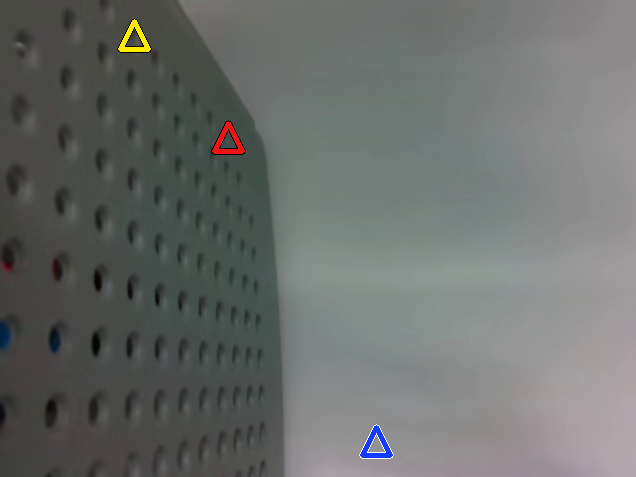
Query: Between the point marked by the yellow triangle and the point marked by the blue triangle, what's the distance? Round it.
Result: Approximately 14 centimetres.
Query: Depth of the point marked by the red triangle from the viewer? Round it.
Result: Approximately 17 centimetres.
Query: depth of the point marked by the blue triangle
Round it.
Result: Approximately 20 centimetres.
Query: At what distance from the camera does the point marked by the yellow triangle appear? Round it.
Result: Approximately 12 centimetres.
